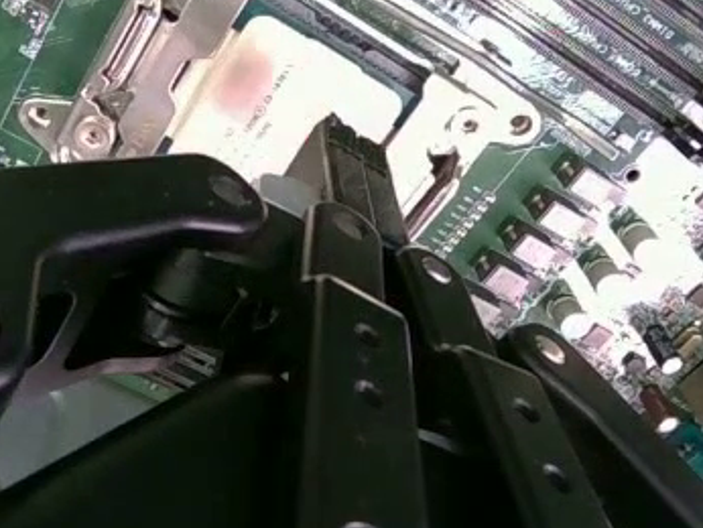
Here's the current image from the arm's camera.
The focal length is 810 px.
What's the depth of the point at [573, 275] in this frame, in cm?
21.2 cm.

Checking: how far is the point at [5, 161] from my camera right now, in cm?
18.0 cm.

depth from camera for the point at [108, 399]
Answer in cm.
21.6 cm.

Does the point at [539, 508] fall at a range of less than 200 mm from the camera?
Yep.

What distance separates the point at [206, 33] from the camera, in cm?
16.1 cm.

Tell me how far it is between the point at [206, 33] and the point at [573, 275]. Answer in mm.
112 mm.

